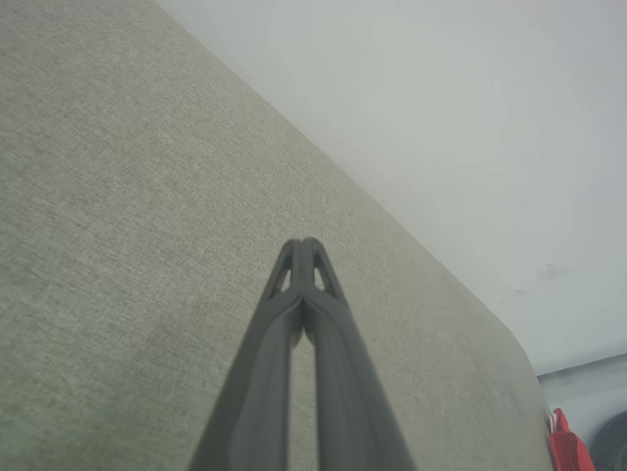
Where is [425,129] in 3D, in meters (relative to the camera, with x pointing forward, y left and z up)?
(0.567, -0.201, 0.190)

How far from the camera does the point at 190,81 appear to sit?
28.8 centimetres

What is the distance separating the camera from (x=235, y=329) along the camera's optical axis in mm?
190

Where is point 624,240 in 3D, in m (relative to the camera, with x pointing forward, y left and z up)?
(0.693, -0.701, -0.012)

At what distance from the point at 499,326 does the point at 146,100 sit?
0.608 meters

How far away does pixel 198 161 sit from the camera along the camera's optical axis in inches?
9.32

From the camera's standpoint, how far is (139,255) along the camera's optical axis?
0.171m

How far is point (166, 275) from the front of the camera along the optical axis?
6.93 inches

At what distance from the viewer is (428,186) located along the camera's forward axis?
646 millimetres

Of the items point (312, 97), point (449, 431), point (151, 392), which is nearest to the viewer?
point (151, 392)

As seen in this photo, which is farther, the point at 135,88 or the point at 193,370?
the point at 135,88

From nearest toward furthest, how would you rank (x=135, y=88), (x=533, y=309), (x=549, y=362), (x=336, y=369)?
(x=336, y=369) < (x=135, y=88) < (x=533, y=309) < (x=549, y=362)

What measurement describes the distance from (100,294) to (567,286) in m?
1.000

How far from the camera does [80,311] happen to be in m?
0.141

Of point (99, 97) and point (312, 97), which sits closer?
point (99, 97)

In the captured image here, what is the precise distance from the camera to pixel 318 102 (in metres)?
0.551

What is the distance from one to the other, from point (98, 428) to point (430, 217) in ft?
2.204

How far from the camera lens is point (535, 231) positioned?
0.699 m

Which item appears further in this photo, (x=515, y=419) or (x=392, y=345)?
(x=515, y=419)

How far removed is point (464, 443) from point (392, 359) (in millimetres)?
110

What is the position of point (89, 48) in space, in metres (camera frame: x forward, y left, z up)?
(0.220, 0.159, 0.133)

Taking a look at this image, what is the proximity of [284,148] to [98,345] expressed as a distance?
256 millimetres

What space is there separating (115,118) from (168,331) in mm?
141
